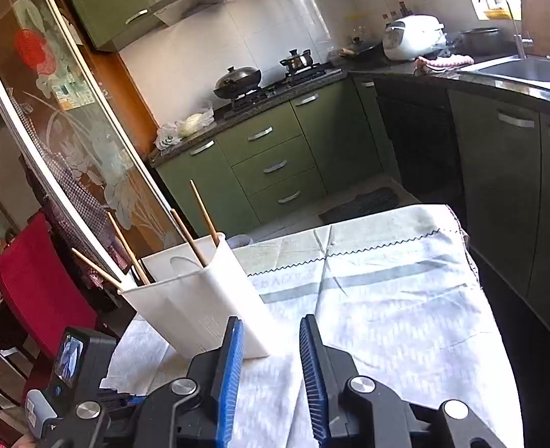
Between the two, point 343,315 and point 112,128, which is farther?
point 112,128

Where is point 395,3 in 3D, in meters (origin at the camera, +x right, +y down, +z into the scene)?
(0.732, -1.360, 1.450)

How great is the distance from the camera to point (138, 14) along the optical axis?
4.659ft

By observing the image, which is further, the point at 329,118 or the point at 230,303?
the point at 329,118

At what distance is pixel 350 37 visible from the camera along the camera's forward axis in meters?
1.985

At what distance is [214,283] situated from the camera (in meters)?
0.298

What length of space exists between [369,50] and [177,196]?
1475 mm

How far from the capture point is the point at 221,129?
1.684 m

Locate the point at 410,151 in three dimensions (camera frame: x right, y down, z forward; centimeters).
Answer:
(64.8, -35.5, 137.8)

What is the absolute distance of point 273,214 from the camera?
6.574 feet

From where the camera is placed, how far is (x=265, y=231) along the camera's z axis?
2041mm

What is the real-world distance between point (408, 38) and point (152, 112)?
5.782 ft

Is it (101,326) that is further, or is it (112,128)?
(112,128)

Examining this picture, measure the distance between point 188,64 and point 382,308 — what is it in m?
2.160

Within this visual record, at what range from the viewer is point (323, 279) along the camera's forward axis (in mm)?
442

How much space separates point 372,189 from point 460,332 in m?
1.778

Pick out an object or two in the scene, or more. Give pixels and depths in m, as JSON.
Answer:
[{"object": "red chair", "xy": [35, 282], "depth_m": 0.900}, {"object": "holder", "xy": [213, 303], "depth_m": 0.312}]

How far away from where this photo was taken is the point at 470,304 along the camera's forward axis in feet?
0.970
